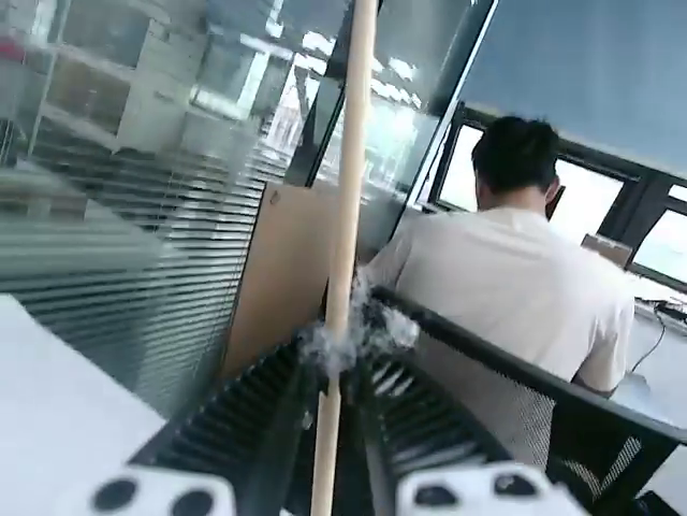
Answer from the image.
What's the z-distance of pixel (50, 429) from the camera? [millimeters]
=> 522 millimeters.
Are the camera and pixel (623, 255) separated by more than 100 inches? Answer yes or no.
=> No.
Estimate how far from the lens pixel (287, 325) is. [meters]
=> 1.544 meters.
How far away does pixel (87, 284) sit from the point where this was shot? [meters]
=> 0.967 meters.
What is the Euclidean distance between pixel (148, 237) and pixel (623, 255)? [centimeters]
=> 172.3 centimeters.
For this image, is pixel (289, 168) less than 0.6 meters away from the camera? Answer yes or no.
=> No.
